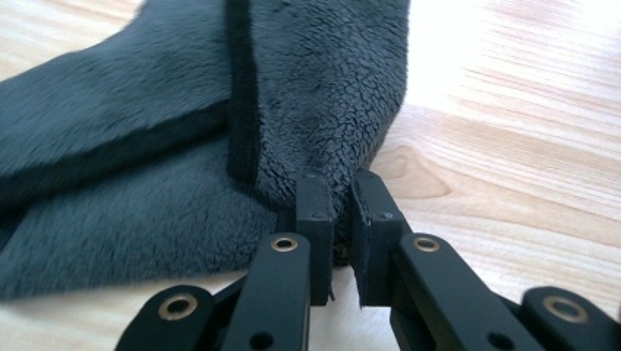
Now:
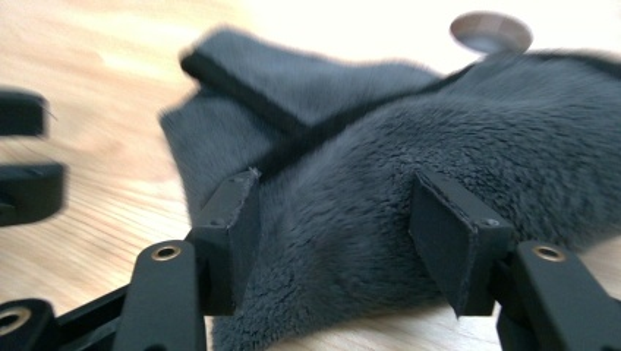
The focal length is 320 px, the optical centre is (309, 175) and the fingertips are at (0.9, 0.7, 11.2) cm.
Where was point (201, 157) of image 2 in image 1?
out of view
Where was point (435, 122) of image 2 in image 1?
[150, 125]
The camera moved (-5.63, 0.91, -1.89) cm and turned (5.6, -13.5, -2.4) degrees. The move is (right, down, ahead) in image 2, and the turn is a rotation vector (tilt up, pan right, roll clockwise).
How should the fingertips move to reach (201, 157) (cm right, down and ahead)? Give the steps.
In image 1: out of view, so can't triangulate
Depth by eye ≈ 16.1 cm
Right of the camera = (x - centre x) · depth / focal length = (201 - 309) · 16.1 / 320 = -5.4 cm
Down from the camera = (y - centre y) · depth / focal length = (157 - 175) · 16.1 / 320 = -0.9 cm
Offset = (right, down, depth) - fingertips = (-5.4, -0.9, 16.1) - (0.9, 0.7, 11.2) = (-6.3, -1.6, 4.9) cm
Between the fingers? no
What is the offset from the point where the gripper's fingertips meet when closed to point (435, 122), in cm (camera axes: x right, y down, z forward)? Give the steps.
In image 1: (150, 125)
Lens distortion: small
With the camera's turn undone = (150, 125) rotated by (-5.6, 13.5, 2.4) degrees = (238, 155)
Shift in x = 238 - 435 = -197 px
Pixels from centre = 238 - 309 = -71 px
Depth = (focal length · move right - pixels from centre · move ahead) / shift = (320 · (-5.63) - (-71) · (-1.89)) / (-197) = (-1801.6 - 134.19) / (-197) = -1935.79 / (-197) = 9.8 cm
Right of the camera = (x - centre x) · depth / focal length = (435 - 309) · 9.8 / 320 = 3.9 cm
Down from the camera = (y - centre y) · depth / focal length = (122 - 175) · 9.8 / 320 = -1.6 cm
Offset = (right, down, depth) - fingertips = (3.9, -1.6, 9.8) - (0.9, 0.7, 11.2) = (3.0, -2.3, -1.4) cm
Between the fingers? no
